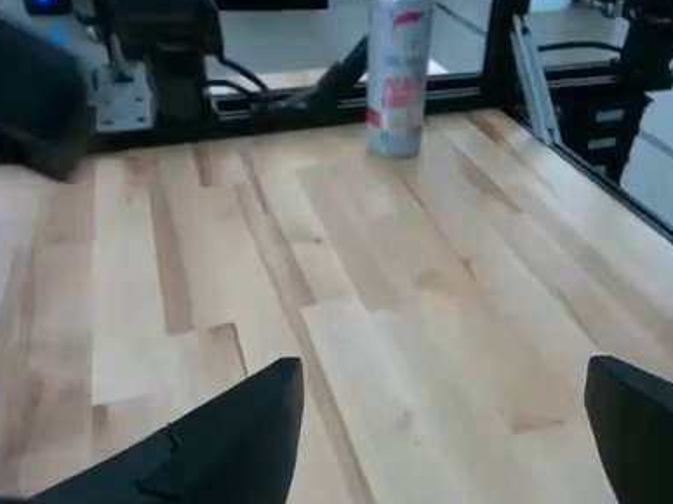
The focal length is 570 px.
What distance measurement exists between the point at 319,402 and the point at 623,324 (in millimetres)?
219

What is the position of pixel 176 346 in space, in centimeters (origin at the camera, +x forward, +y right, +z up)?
(36.6, -10.0, -6.0)

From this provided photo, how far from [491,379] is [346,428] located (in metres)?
0.095

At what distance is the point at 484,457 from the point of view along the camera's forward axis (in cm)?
29.2

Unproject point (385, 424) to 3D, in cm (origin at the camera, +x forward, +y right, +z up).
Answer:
(31.3, 2.8, -9.8)

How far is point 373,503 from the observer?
0.901 feet

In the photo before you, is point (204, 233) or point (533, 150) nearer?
point (204, 233)

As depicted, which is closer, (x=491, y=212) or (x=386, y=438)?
(x=386, y=438)

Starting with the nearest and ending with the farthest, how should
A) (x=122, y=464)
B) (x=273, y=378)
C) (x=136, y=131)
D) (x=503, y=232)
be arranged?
(x=122, y=464), (x=273, y=378), (x=503, y=232), (x=136, y=131)

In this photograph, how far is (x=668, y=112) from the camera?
2827 millimetres

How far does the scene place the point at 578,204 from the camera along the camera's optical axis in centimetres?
50.3

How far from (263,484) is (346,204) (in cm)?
42.8

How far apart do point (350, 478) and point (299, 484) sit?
1.01 inches

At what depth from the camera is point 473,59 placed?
689 millimetres

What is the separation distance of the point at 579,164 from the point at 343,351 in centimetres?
36.0

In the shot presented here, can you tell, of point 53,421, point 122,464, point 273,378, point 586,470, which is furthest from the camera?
point 53,421

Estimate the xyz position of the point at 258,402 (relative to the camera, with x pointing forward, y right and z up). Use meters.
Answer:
(0.085, -0.011, -0.022)

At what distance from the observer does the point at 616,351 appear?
1.158ft

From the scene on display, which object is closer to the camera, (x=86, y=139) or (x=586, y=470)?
(x=86, y=139)

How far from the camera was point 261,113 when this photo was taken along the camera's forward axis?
611 millimetres

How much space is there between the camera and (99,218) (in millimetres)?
487

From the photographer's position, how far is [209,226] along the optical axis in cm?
47.6

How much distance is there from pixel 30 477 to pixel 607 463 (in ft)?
0.968
